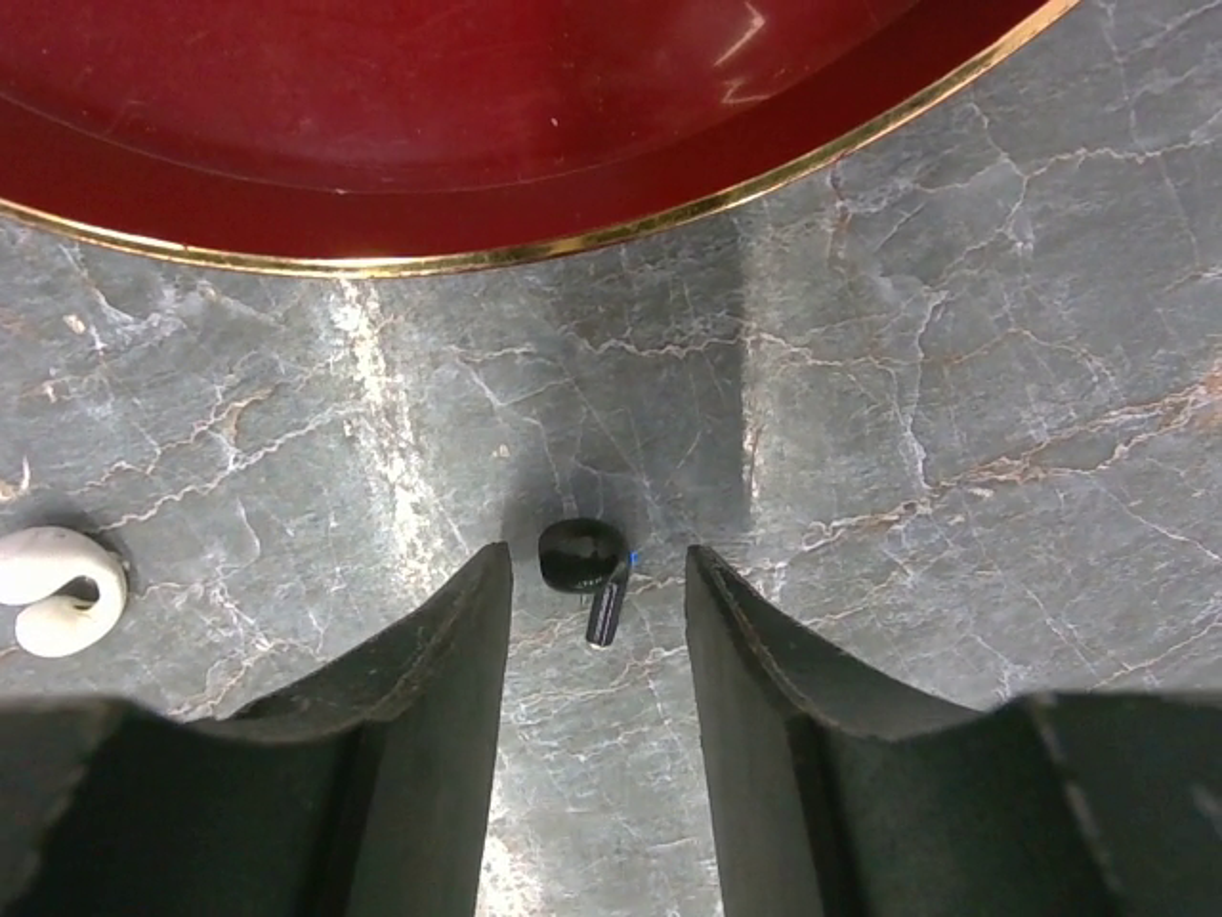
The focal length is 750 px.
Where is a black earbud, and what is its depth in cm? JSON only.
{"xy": [577, 554], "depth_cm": 14.7}
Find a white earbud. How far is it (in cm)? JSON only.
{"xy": [52, 575], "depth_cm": 14.7}
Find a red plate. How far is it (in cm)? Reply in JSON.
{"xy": [480, 115], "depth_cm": 12.2}
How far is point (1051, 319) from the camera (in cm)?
13.8
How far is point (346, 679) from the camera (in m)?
0.084
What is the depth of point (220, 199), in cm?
11.7
